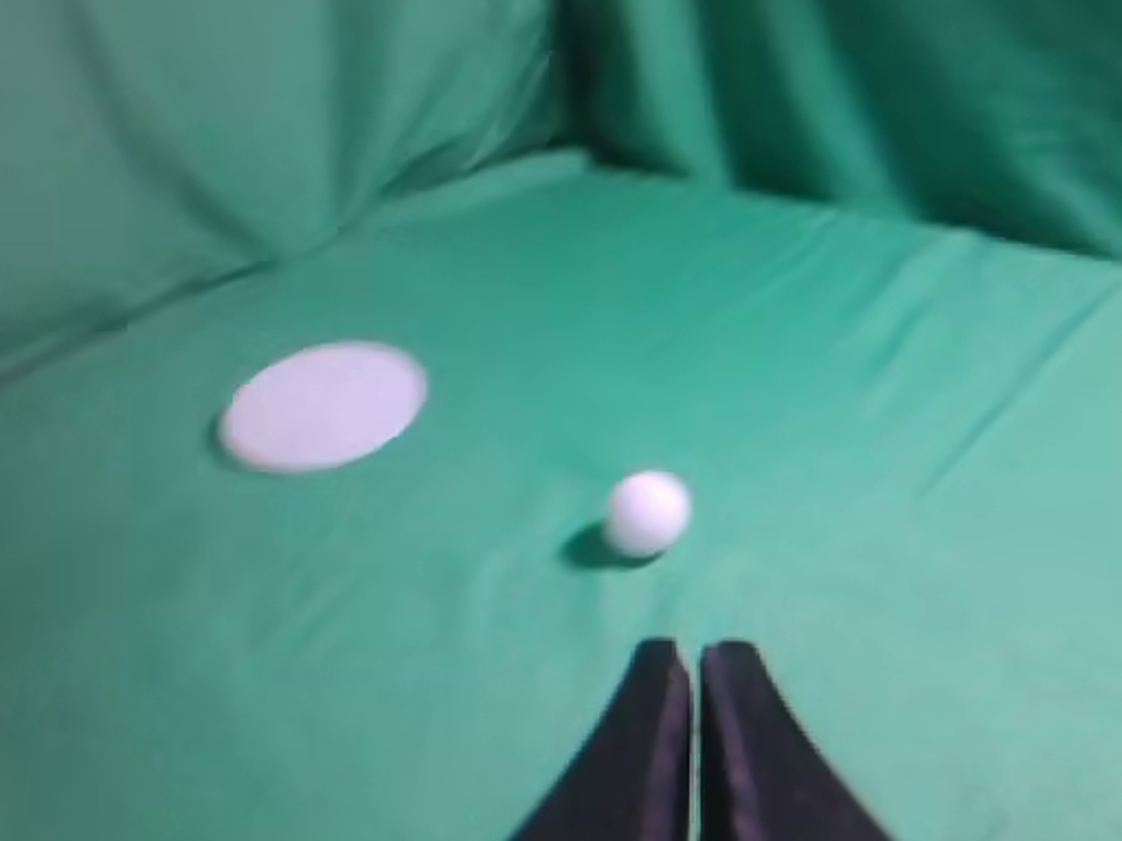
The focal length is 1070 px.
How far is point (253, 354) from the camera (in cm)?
79.2
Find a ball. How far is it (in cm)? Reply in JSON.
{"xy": [648, 514], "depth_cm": 52.0}
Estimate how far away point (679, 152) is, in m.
0.965
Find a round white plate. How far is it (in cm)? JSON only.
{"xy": [321, 409], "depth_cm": 70.0}
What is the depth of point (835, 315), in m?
0.728
